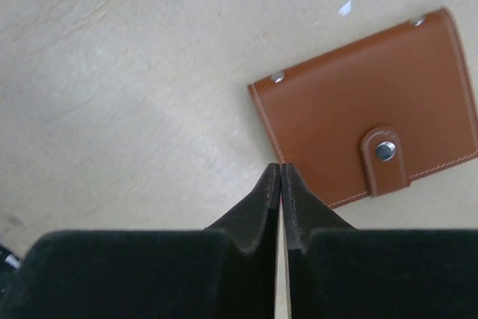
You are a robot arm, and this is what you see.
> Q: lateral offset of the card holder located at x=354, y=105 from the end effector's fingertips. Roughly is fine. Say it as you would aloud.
right: thirty-six millimetres
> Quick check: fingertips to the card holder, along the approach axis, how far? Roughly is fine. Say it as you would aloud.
thirty-seven millimetres
